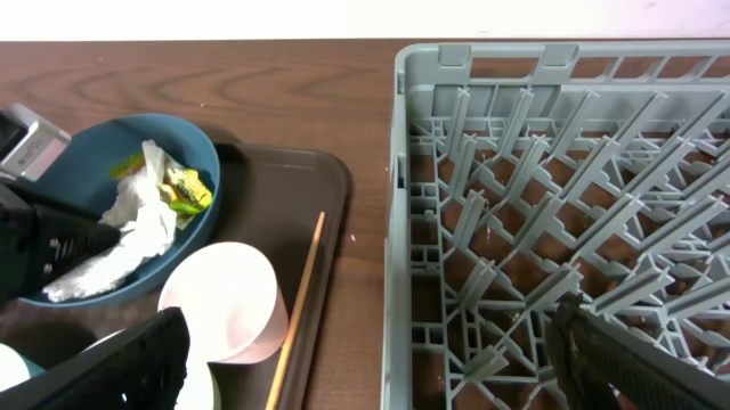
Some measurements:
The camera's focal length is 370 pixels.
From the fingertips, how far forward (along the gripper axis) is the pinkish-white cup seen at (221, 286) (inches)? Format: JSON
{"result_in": 4.9}
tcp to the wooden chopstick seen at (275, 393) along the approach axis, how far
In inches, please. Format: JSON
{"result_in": 4.7}
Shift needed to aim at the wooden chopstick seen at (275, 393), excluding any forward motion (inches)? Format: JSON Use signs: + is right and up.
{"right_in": -2.6, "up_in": -6.8}
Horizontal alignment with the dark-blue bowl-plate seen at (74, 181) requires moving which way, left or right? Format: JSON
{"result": "left"}
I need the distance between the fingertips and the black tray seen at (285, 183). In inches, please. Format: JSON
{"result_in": 12.0}
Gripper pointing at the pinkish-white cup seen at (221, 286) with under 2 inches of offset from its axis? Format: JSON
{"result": false}
